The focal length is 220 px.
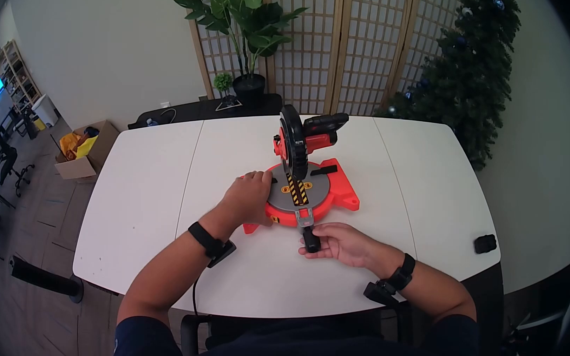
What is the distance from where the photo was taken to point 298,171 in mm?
361

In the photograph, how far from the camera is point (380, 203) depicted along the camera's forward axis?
1.705 ft

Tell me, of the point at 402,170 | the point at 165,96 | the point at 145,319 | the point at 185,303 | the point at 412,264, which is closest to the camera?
the point at 145,319

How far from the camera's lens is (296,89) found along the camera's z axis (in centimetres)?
127.4

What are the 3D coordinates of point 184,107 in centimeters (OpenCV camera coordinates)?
(-64.8, -45.9, 123.2)

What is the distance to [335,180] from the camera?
1.585 feet

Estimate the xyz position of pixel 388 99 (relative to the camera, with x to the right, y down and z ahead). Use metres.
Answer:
(0.699, -0.523, 1.252)

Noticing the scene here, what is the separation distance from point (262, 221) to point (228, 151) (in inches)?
13.73

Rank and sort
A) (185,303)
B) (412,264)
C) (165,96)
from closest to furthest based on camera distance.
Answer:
(412,264)
(185,303)
(165,96)

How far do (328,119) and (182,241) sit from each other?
30.6 cm

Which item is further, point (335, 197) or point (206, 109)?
point (206, 109)

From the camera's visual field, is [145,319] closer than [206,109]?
Yes

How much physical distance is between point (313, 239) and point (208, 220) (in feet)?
0.633

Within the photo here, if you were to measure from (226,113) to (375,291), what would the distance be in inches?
45.92

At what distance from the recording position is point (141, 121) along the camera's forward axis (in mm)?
1204

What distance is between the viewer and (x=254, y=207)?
396 millimetres

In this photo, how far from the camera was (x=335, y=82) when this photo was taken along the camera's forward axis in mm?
1218

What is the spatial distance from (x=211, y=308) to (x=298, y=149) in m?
0.373

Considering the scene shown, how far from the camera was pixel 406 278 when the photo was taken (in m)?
0.302

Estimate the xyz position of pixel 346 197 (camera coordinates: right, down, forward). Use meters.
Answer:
(0.135, 0.043, 0.457)

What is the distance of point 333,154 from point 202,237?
42.9 cm

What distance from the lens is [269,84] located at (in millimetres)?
1250

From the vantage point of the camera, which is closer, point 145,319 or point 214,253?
point 145,319
